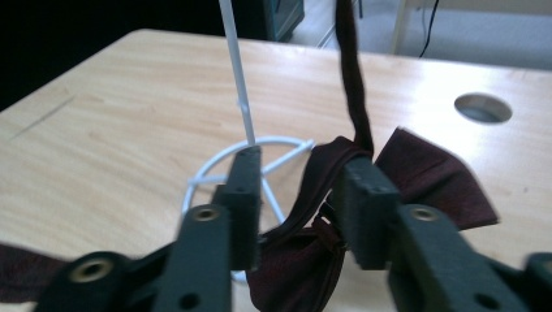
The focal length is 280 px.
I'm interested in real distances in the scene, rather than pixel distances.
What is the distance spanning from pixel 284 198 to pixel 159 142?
0.151 m

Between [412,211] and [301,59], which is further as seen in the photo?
[301,59]

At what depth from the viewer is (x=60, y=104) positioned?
0.367 m

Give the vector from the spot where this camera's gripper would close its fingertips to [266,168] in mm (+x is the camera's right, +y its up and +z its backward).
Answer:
(-17, -5, -142)

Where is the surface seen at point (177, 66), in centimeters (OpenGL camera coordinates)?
(-14.0, 12.7, -40.3)

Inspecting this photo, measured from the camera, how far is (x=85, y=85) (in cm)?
39.4

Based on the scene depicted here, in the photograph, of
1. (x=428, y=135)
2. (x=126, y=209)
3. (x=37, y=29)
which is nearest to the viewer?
(x=126, y=209)

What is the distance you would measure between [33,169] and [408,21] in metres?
1.613

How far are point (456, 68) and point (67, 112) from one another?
0.478 meters

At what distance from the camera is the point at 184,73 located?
1.272 feet

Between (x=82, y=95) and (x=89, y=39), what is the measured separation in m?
0.799

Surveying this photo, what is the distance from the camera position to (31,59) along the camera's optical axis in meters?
0.842

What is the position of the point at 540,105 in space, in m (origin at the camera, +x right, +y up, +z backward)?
(0.258, 0.048, -0.273)

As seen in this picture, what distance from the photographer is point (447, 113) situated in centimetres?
28.0

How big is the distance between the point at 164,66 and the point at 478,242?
413 mm

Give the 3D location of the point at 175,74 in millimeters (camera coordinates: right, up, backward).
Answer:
(-138, 112, -388)

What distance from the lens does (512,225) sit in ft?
0.638

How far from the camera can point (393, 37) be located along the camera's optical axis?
142.3cm

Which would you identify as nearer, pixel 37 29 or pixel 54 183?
pixel 54 183

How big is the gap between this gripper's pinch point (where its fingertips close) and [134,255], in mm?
163

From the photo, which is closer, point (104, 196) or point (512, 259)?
point (512, 259)

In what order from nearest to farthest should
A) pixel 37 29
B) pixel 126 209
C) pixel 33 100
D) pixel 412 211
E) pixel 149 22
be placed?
pixel 412 211 → pixel 126 209 → pixel 33 100 → pixel 37 29 → pixel 149 22

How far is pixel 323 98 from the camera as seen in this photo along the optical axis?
316 millimetres

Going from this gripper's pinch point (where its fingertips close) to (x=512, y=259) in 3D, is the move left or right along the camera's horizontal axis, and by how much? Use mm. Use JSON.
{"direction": "right", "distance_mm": 143}

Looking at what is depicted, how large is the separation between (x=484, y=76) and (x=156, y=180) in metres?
0.366

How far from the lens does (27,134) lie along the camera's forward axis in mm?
329

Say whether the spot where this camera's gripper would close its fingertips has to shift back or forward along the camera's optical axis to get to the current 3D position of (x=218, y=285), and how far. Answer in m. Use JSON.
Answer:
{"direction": "back", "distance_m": 0.063}
